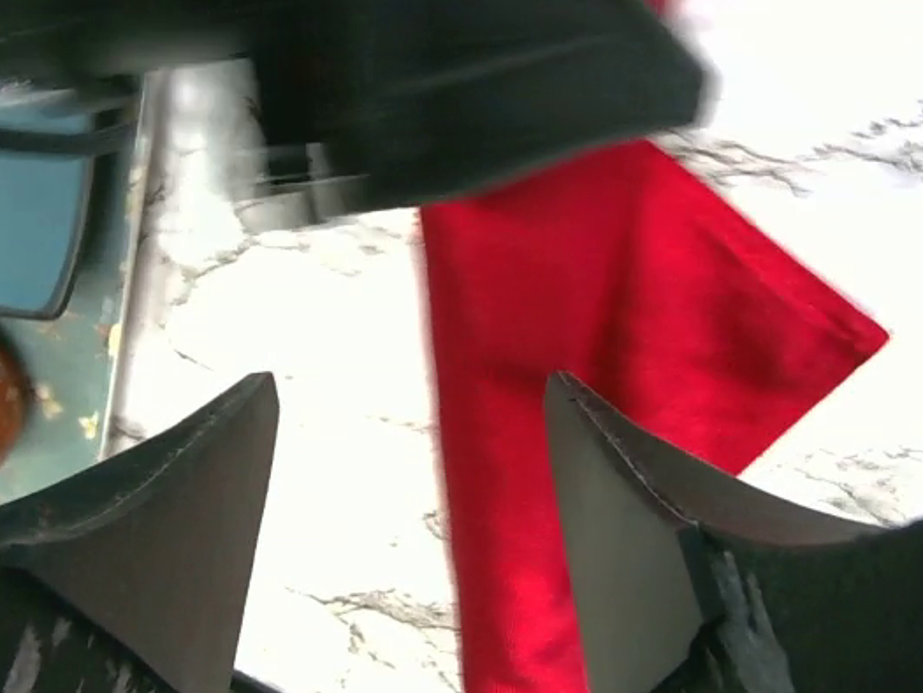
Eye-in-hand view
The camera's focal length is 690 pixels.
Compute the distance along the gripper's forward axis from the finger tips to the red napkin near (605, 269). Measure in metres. 0.052m.
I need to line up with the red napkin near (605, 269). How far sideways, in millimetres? 55mm to the right.
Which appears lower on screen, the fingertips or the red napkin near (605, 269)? The fingertips.
